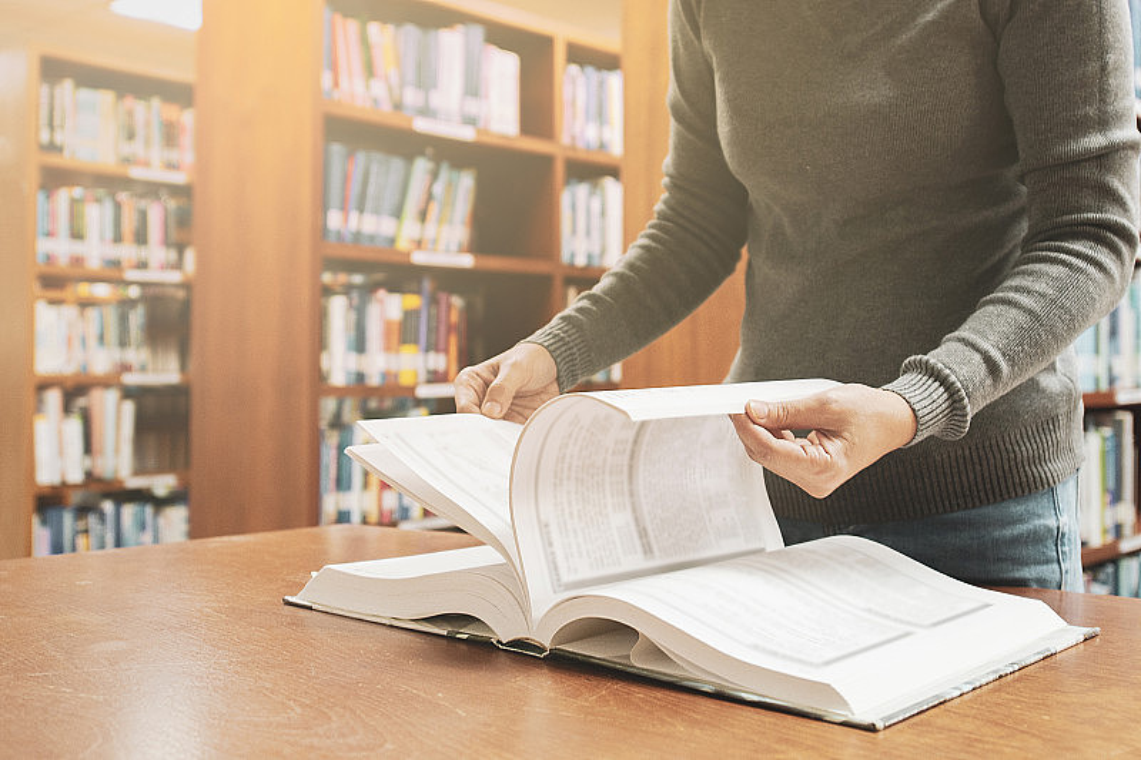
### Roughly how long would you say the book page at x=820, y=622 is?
37 centimeters.

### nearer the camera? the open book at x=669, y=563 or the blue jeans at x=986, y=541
The open book.

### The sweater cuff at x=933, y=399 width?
8 centimeters.

